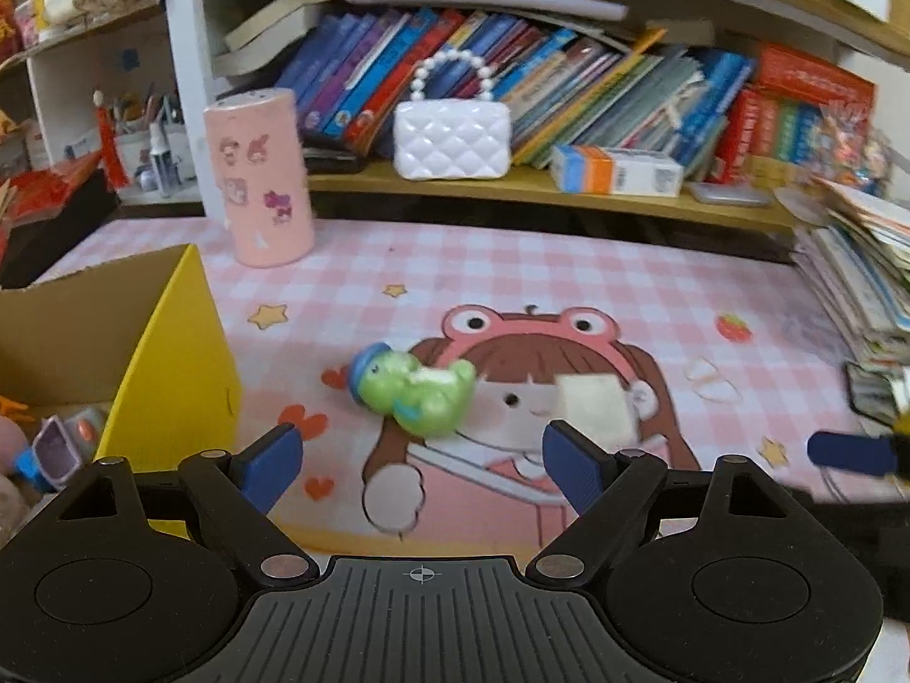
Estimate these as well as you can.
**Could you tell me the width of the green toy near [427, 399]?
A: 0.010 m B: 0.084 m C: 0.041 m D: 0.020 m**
C

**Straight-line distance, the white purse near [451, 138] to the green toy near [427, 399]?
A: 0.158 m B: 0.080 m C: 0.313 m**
C

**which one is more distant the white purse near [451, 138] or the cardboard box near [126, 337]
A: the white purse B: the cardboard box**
A

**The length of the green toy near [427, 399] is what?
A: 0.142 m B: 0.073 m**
B

